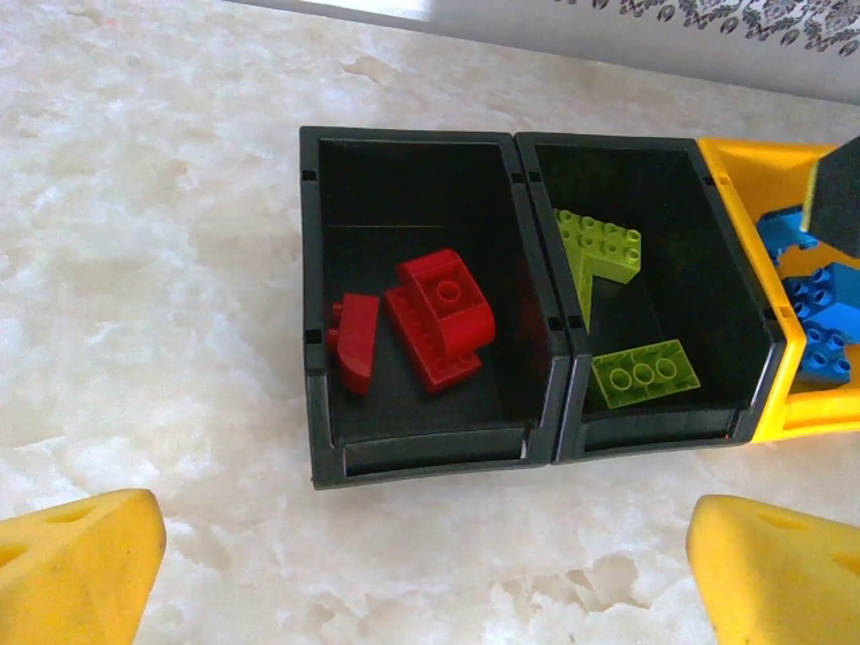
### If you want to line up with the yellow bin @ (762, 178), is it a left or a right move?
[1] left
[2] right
[2]

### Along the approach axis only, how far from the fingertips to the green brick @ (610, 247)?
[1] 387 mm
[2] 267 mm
[2]

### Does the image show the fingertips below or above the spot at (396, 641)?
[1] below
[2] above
[2]

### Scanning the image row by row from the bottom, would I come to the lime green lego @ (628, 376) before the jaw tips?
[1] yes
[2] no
[2]

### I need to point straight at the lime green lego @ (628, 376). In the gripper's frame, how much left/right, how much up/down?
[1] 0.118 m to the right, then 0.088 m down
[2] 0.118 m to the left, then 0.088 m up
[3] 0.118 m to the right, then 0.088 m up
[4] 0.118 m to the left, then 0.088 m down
[1]

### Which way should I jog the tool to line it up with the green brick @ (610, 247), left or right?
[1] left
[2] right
[2]

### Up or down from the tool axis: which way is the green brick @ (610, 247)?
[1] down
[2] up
[1]

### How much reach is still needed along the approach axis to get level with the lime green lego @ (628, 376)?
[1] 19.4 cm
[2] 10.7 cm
[1]

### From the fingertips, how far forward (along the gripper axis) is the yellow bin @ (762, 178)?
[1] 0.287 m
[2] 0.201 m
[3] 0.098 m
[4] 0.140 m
[1]

